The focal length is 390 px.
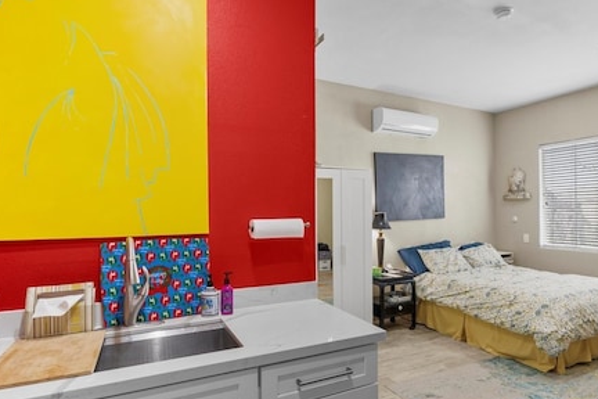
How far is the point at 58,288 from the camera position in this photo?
62.9 inches

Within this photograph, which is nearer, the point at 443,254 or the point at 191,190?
the point at 191,190

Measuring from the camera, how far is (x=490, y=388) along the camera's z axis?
9.56ft

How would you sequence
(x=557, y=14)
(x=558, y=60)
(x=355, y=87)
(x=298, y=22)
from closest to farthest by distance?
(x=298, y=22) → (x=557, y=14) → (x=558, y=60) → (x=355, y=87)

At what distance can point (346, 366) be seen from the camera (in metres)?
1.45

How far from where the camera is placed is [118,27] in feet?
5.76

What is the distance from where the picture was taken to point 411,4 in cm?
278

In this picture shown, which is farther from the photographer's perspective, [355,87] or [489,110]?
[489,110]

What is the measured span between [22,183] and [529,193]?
5622 millimetres

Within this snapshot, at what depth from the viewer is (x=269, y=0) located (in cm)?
204

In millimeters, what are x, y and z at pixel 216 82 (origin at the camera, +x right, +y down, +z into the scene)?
(-388, -560, 1916)

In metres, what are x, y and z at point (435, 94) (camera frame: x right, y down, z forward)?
(1.78, -1.35, 4.96)

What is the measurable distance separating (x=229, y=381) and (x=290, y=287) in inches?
31.2

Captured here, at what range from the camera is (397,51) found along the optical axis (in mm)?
3613

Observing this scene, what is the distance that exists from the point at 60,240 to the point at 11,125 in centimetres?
47

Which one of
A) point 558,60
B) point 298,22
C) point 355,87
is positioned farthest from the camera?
point 355,87

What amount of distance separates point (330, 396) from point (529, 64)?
3.90 m

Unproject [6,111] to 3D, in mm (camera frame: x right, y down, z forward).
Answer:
(-1110, -334, 1579)

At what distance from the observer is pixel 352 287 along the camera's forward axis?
411 cm

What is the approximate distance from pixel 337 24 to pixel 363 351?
2566 millimetres

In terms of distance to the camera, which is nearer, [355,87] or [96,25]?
[96,25]

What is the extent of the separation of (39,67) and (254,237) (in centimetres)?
111

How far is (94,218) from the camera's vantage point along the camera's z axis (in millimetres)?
1697
